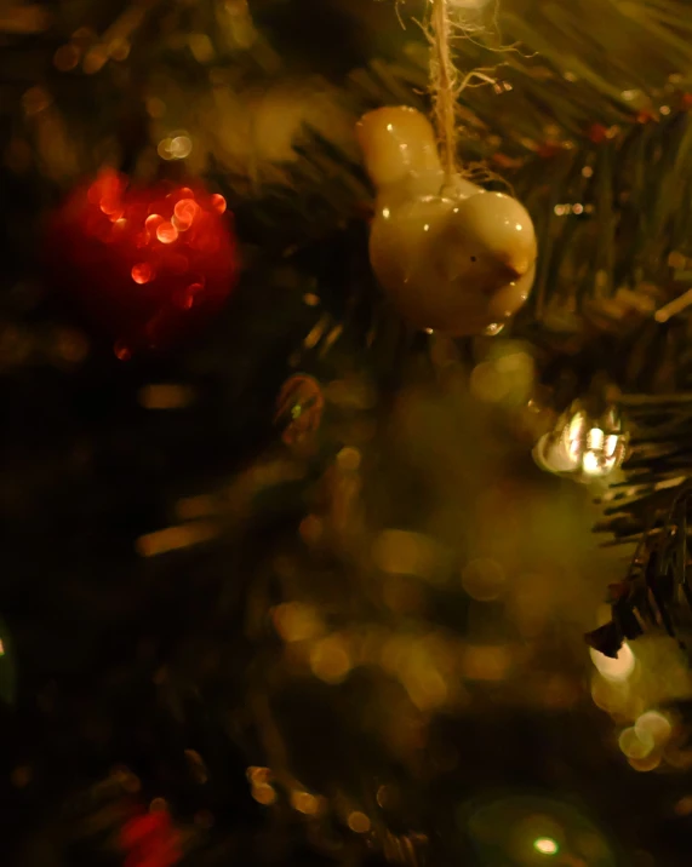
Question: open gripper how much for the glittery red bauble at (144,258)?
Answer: 5.4 centimeters.

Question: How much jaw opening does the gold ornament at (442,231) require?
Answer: 3.9 centimeters.

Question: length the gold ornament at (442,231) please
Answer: 6.4 centimeters.

